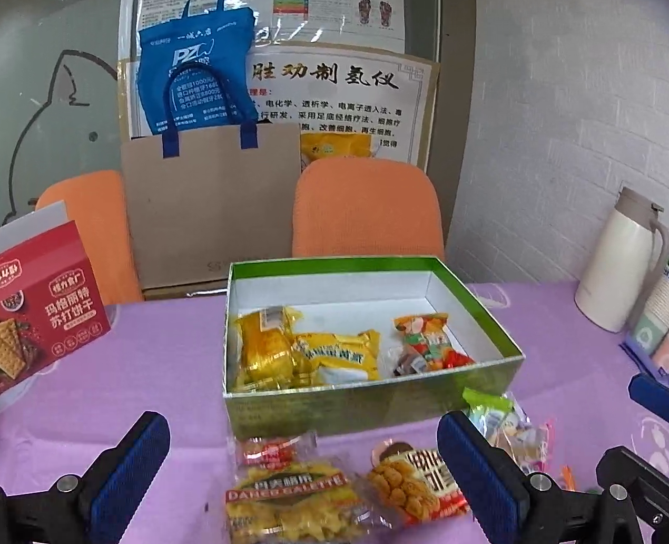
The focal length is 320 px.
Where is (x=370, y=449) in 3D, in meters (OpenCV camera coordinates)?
(0.034, 0.151, 0.248)

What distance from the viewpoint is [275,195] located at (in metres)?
0.747

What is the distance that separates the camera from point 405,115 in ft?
3.115

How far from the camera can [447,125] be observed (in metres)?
0.975

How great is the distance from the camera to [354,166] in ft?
2.273

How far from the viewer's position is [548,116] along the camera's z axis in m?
0.635

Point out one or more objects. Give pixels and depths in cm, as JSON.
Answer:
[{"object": "purple tablecloth", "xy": [144, 371], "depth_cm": 29.7}, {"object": "green box", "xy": [370, 402], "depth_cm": 24.3}]

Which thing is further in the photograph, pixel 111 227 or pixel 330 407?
pixel 111 227

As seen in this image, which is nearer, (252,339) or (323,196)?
(252,339)

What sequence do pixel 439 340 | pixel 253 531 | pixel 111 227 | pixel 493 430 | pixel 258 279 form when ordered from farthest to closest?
pixel 111 227 > pixel 258 279 > pixel 439 340 > pixel 493 430 > pixel 253 531

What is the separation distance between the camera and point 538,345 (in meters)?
0.394

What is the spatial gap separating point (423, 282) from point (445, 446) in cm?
37.4

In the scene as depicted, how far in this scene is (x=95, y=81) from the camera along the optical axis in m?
0.682

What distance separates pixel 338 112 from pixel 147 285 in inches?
28.75

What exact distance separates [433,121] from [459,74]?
0.666 feet

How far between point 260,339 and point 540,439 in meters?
0.254

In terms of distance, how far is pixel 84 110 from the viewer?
714 millimetres

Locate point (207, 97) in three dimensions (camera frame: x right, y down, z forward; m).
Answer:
(-0.302, -0.453, 0.690)
